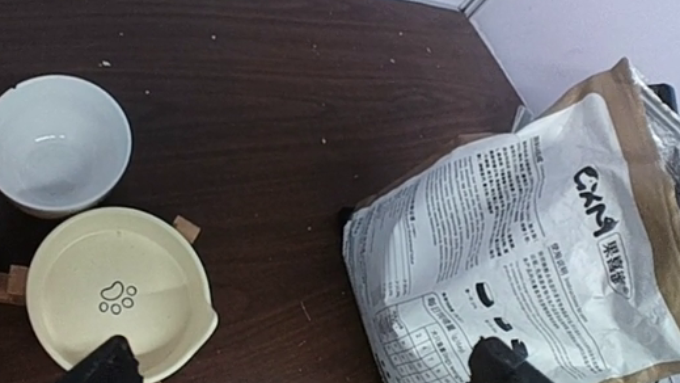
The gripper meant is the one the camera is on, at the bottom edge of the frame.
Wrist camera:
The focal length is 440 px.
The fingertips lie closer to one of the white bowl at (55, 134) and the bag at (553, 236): the bag.
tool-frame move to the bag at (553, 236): 144 mm right; 58 mm down; 118 mm forward.
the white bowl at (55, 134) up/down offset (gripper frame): 45 mm down.
